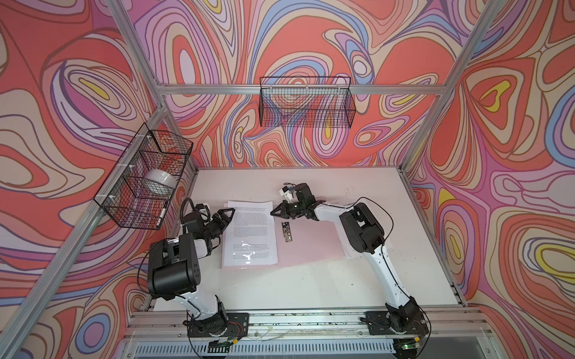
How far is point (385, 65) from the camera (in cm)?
87.8
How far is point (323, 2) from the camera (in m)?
0.74
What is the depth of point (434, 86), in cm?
93.0
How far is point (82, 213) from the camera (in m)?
0.59
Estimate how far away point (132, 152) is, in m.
0.75
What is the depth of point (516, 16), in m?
0.66
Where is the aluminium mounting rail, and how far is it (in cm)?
(143, 325), 75.5 cm
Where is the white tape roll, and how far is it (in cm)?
(160, 181), 74.7 cm
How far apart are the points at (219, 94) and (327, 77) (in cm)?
47.2
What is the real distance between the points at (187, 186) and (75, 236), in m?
0.66
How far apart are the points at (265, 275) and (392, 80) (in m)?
0.96
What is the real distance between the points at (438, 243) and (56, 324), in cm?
132.3
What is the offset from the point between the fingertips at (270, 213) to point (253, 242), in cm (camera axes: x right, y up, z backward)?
-6.2, -11.1, 10.1
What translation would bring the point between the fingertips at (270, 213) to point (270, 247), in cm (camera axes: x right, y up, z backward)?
0.7, -13.2, 10.6
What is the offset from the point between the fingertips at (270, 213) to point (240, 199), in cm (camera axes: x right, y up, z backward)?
-15.5, 5.8, -6.2
